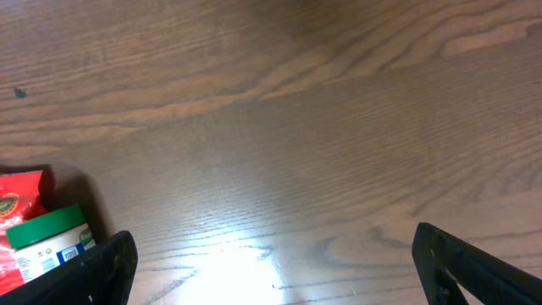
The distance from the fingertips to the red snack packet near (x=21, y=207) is 35 cm.
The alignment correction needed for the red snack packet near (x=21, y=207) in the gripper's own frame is 28 cm to the left and 11 cm down.
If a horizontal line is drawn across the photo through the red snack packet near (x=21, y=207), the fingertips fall below it.
